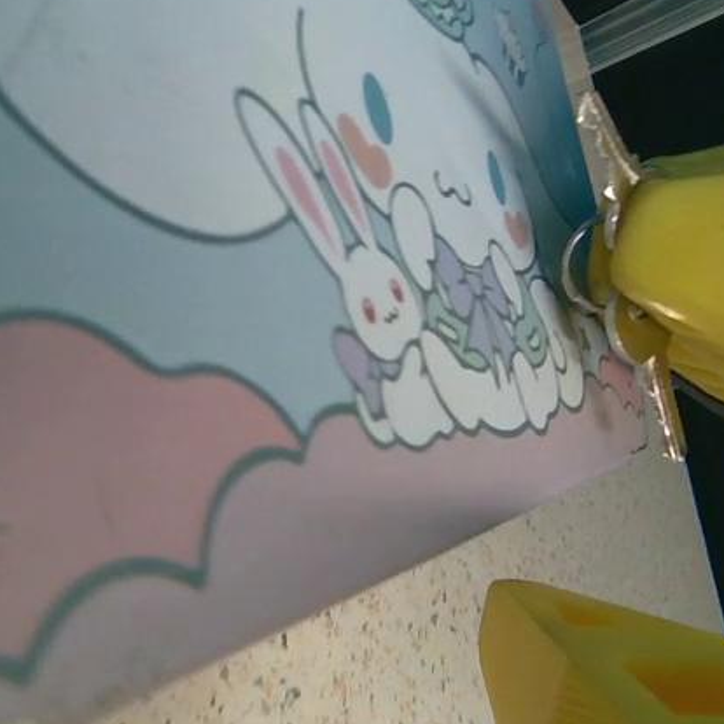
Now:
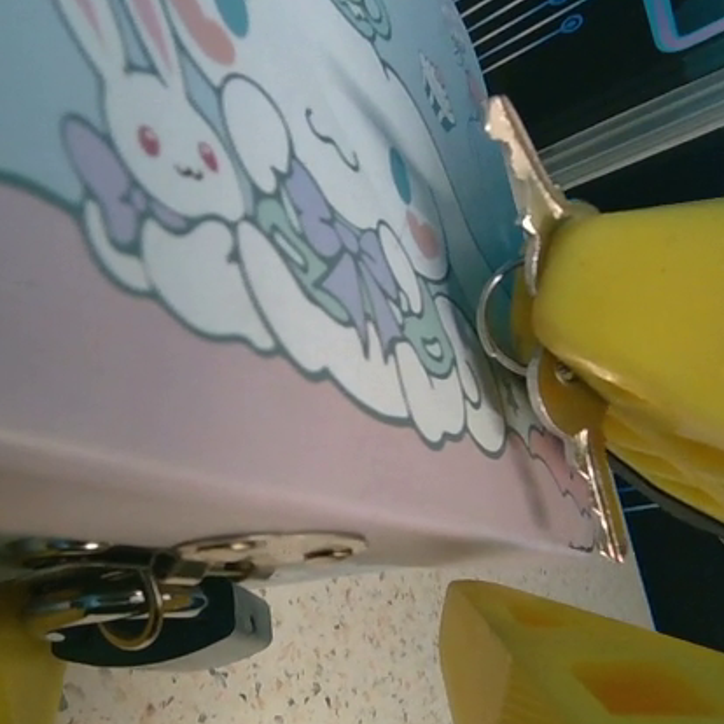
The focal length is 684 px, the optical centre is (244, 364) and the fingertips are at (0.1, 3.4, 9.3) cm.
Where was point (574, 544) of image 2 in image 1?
[633, 449]
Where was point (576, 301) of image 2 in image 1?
[649, 256]
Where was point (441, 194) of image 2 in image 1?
[524, 167]
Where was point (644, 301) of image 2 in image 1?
[705, 259]
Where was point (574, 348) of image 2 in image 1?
[647, 294]
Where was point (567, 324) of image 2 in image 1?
[642, 275]
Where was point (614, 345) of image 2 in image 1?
[682, 291]
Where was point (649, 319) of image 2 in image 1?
[709, 274]
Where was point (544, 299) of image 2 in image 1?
[621, 254]
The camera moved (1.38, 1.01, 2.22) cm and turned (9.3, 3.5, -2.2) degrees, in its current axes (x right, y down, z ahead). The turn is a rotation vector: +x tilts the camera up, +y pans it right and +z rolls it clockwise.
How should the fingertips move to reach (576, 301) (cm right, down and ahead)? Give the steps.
In image 1: (649, 256)
Lens distortion: small
With the camera's turn undone = (649, 256) rotated by (-9.3, -3.5, 2.2) degrees = (592, 384)
Shift in y = 384 − 301 = 83 px
Pixels from centre = 384 − 364 = 20 px
Depth = (focal length × move down − pixels from centre × move ahead) ÷ shift = (684 × 1.01 − 20 × 2.22) ÷ 83 = (690.84 − 44.4) ÷ 83 = 646.44 ÷ 83 = 7.8 cm
Right of the camera = (x − centre x) × depth ÷ focal length = (576 − 244) × 7.8 ÷ 684 = 3.8 cm
Down from the camera = (y − centre y) × depth ÷ focal length = (301 − 364) × 7.8 ÷ 684 = -0.7 cm
From the fingertips = (right, down, depth) − fingertips = (3.8, -0.7, 7.8) − (0.1, 3.4, 9.3) = (3.7, -4.1, -1.5) cm
Between the fingers? no
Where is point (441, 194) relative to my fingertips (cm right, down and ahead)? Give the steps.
In image 1: (524, 167)
Lens distortion: small
With the camera's turn undone = (524, 167) rotated by (-9.3, -3.5, 2.2) degrees = (473, 295)
Shift in y = 295 − 194 = 101 px
Pixels from centre = 295 − 364 = -69 px
Depth = (focal length × move down − pixels from centre × move ahead) ÷ shift = (684 × 1.01 − (-69) × 2.22) ÷ 101 = (690.84 − (-153.18)) ÷ 101 = 844.02 ÷ 101 = 8.4 cm
Right of the camera = (x − centre x) × depth ÷ focal length = (441 − 244) × 8.4 ÷ 684 = 2.4 cm
Down from the camera = (y − centre y) × depth ÷ focal length = (194 − 364) × 8.4 ÷ 684 = -2.1 cm
From the fingertips = (right, down, depth) − fingertips = (2.4, -2.1, 8.4) − (0.1, 3.4, 9.3) = (2.3, -5.5, -0.9) cm
Between the fingers? no
